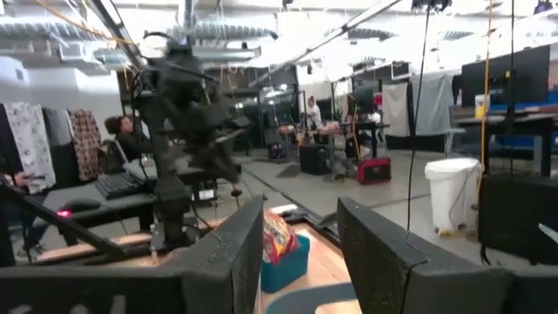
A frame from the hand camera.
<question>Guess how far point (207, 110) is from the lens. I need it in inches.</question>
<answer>Approx. 18.5 in</answer>
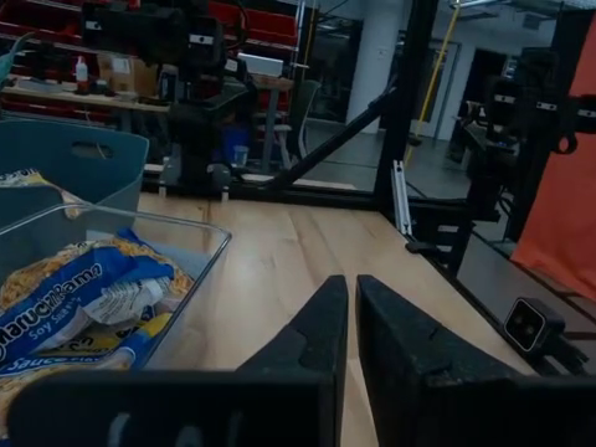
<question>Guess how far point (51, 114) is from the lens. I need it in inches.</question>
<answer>Approx. 112.6 in</answer>
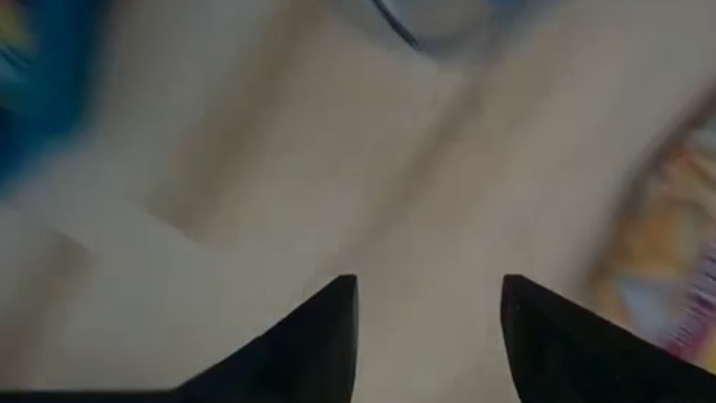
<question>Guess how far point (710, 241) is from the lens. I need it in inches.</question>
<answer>Approx. 8.7 in</answer>
